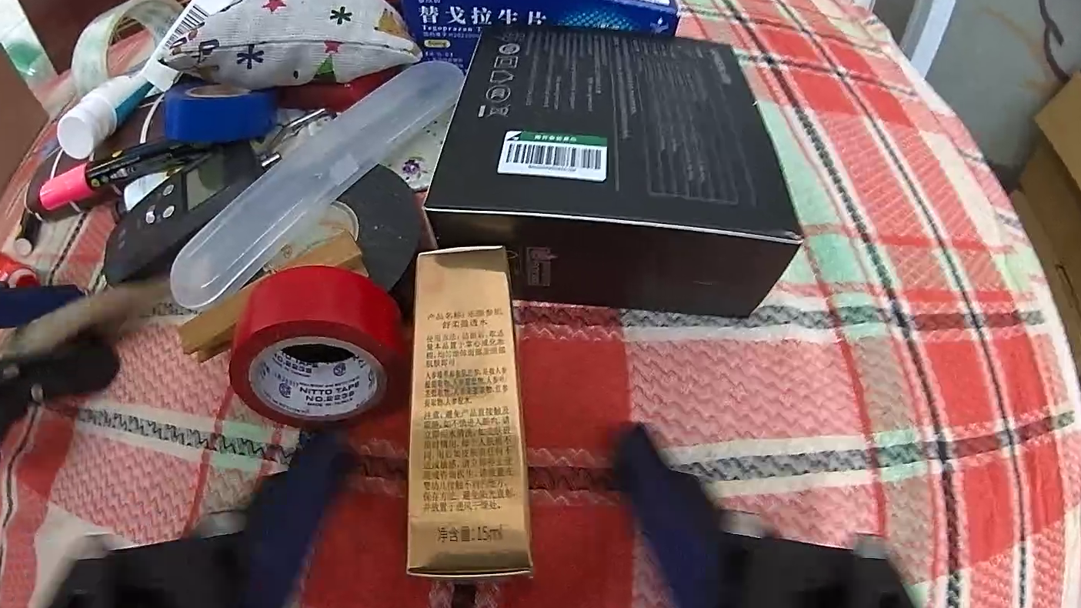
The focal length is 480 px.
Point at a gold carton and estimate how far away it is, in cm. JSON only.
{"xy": [468, 516], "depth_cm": 8.4}
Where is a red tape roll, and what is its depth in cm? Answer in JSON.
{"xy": [315, 363], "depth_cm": 12.7}
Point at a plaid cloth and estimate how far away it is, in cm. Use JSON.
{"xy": [806, 422], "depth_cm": 11.0}
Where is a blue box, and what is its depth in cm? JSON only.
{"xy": [452, 5], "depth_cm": 15.8}
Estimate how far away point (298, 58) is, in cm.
16.2
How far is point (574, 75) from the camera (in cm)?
13.7
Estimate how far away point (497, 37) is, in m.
0.155
